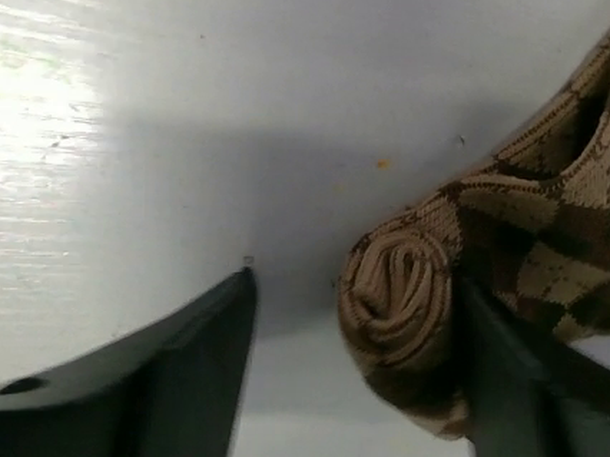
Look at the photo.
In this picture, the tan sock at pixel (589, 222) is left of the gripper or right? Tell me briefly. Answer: Right, as far as I can tell.
